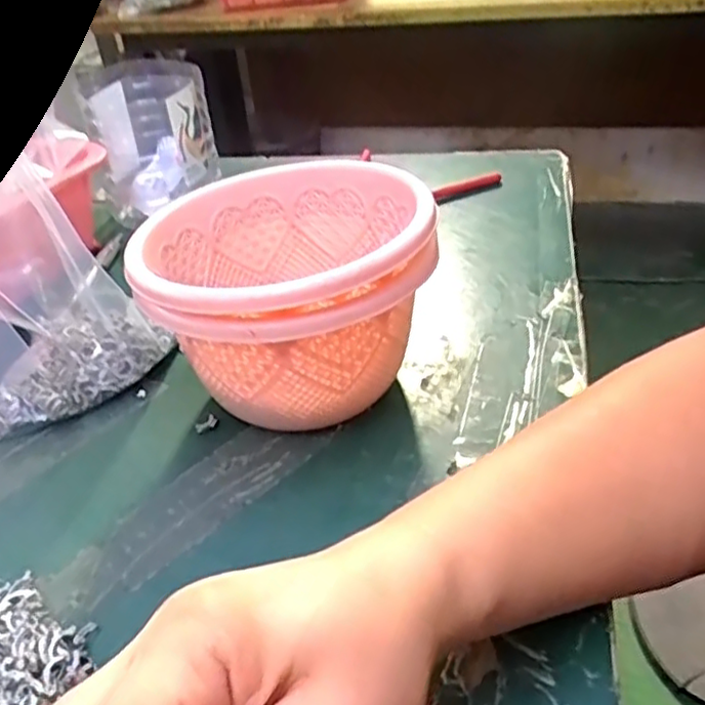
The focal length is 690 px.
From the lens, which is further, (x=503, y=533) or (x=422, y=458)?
(x=422, y=458)

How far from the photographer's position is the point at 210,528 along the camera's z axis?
1.024 ft

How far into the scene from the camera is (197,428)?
0.368 meters

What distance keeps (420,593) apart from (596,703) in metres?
0.094

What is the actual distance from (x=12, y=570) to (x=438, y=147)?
79.42 inches

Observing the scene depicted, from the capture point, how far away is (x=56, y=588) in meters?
0.294

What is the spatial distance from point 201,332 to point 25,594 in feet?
0.426

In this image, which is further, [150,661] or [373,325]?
[373,325]

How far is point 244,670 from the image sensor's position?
6.49 inches

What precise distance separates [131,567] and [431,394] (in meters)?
0.174

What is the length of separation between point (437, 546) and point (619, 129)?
198.6 centimetres

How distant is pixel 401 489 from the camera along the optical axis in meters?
0.320

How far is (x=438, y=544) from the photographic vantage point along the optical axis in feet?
0.666

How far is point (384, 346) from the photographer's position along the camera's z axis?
0.330m

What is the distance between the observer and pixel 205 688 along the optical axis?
15.9cm

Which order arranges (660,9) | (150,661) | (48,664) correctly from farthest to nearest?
(660,9) > (48,664) > (150,661)

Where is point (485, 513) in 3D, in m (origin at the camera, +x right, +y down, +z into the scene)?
(0.042, 0.051, 0.216)

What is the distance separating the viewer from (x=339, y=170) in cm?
37.6

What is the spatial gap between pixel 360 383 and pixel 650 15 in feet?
3.505

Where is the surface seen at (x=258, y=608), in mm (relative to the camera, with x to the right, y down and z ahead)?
(-23, 63, 170)

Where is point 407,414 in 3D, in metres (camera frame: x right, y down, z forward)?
(0.029, 0.033, 0.365)

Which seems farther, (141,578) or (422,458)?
(422,458)

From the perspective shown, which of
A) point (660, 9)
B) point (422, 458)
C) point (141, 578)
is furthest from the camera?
point (660, 9)
